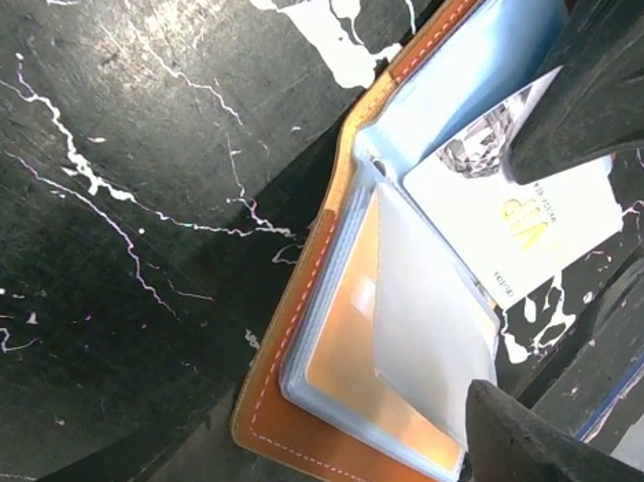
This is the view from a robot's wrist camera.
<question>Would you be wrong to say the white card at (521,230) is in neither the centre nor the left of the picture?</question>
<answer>no</answer>
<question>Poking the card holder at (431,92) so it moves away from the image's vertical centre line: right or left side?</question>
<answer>left</answer>
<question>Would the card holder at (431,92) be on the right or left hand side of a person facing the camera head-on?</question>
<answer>left</answer>
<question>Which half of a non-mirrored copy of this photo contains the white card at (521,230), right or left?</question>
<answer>right</answer>
